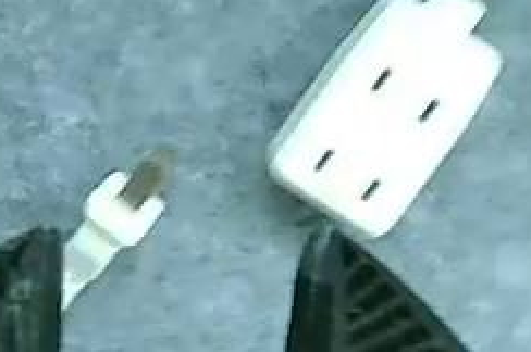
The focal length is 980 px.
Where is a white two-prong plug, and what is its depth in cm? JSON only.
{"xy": [125, 205], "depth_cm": 21.6}
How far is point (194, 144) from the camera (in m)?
0.233
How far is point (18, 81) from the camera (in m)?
0.236
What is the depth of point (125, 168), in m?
0.234
